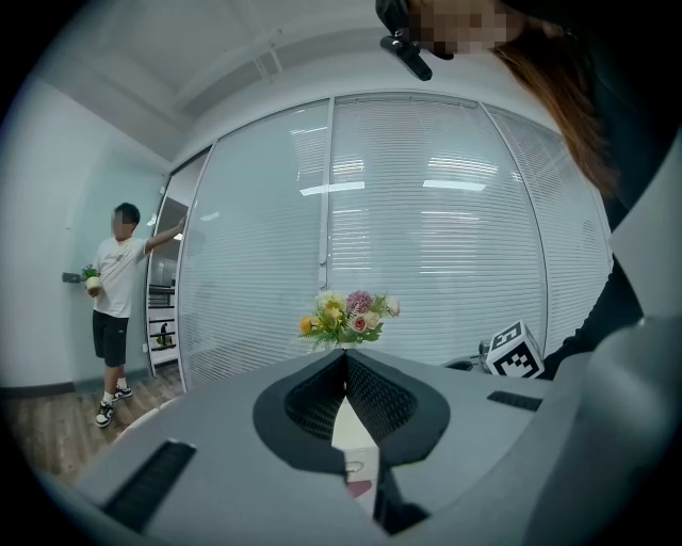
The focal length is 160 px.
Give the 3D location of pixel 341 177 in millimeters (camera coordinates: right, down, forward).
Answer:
(-3, -448, 687)

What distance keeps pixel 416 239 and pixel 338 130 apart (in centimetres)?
75.4

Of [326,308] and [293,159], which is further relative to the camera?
[293,159]

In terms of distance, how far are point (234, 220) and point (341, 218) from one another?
0.614 m

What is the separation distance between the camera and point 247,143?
871 mm

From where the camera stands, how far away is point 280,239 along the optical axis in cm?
71.1

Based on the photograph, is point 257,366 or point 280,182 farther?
point 280,182

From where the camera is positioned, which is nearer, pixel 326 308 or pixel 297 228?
pixel 326 308

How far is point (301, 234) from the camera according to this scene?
27.32 inches

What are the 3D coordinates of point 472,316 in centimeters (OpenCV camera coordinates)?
(51.4, 16.9, 52.2)

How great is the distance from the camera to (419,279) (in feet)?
1.898

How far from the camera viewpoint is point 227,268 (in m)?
0.755

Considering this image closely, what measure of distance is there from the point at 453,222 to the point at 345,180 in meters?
0.506

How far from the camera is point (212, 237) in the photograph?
0.807m

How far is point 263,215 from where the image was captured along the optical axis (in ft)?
2.451

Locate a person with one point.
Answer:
(115, 308)

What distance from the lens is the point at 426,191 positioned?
61.1cm

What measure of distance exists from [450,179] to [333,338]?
0.820 meters
